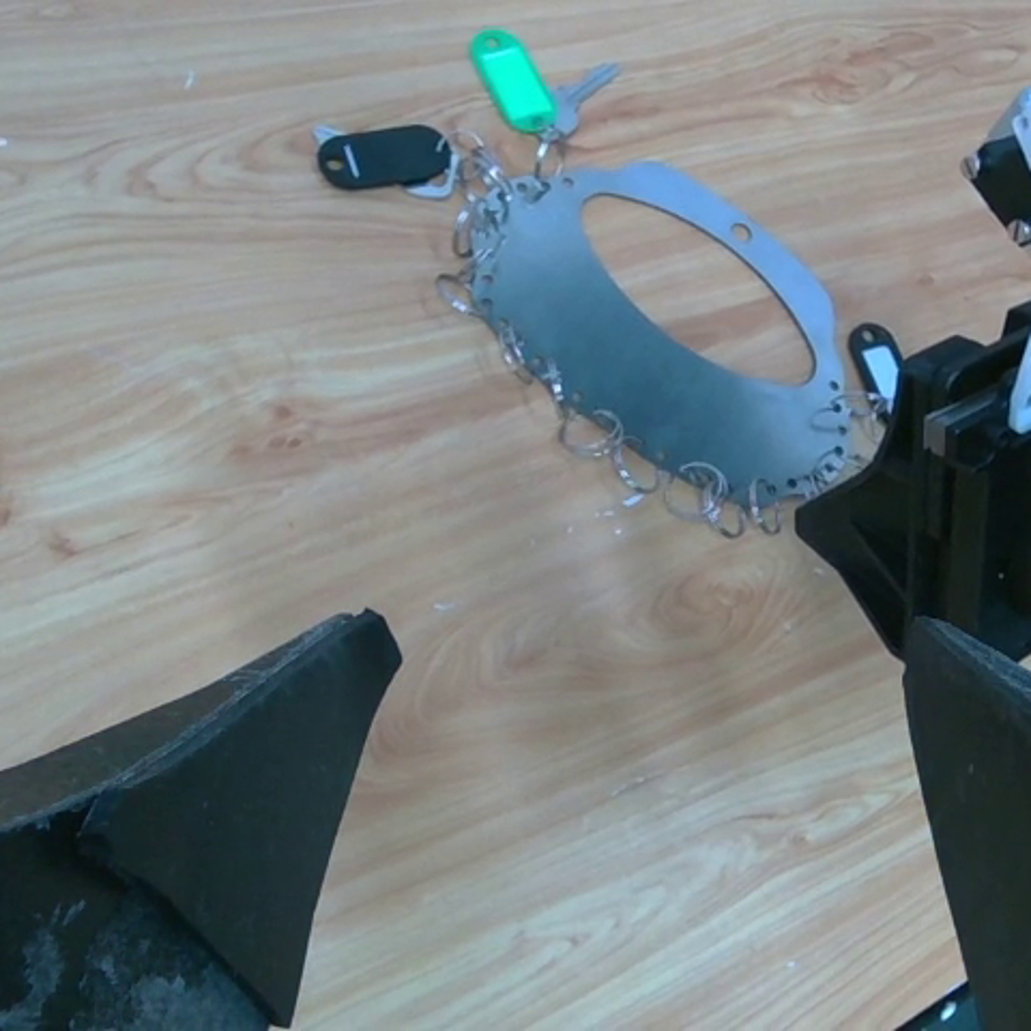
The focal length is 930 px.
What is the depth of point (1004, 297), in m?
0.42
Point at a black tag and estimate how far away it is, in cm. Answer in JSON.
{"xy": [396, 155], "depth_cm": 34.2}
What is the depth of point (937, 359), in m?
0.24
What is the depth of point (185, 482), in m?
0.30
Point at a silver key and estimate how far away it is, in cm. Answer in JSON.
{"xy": [568, 95], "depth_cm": 37.6}
